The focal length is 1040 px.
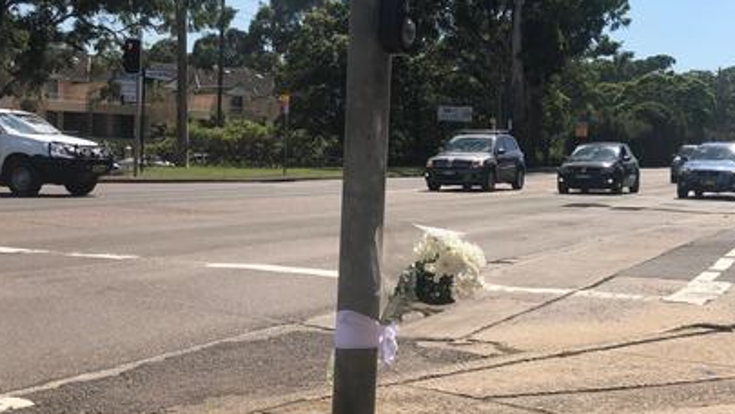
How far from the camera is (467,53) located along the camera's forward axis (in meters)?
58.8

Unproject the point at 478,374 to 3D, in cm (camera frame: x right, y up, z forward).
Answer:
(68, -103, 634)

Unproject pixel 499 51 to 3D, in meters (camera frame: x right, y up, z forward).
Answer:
(7.33, 8.58, 57.42)

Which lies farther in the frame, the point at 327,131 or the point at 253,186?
the point at 327,131

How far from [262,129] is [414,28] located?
54.7m

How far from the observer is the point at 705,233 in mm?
16047

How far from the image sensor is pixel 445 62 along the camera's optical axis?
61547mm

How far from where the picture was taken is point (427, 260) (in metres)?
5.33

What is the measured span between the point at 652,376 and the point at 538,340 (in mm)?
1379

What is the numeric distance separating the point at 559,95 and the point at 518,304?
61.5 meters

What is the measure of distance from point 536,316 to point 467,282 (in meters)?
3.29

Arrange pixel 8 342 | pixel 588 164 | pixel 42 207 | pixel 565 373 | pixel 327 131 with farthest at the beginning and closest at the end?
pixel 327 131 > pixel 588 164 > pixel 42 207 > pixel 8 342 > pixel 565 373

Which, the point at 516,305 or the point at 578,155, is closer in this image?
the point at 516,305

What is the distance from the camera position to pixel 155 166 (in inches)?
1810

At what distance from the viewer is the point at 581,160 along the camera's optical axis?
29543 mm

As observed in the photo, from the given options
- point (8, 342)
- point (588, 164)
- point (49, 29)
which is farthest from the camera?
point (49, 29)

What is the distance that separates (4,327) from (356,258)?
4.14 m

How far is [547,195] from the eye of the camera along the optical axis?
27.9m

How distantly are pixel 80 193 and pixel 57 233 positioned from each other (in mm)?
8551

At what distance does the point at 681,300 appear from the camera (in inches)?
358

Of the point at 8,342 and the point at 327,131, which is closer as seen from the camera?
the point at 8,342

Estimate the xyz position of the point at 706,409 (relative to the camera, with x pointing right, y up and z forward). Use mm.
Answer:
(1820, -1087, 5498)

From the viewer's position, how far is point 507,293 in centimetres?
982
